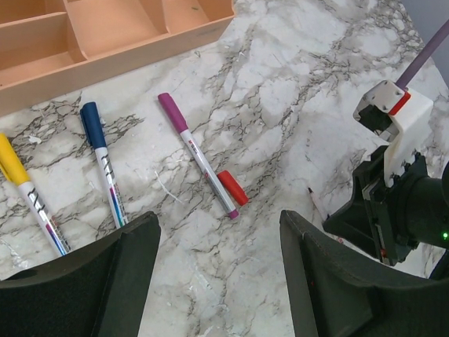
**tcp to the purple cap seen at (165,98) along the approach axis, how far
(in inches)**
Around 6.7 in.

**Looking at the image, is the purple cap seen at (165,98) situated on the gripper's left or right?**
Left.

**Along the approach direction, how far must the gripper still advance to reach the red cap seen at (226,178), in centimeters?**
Around 11.9 cm.

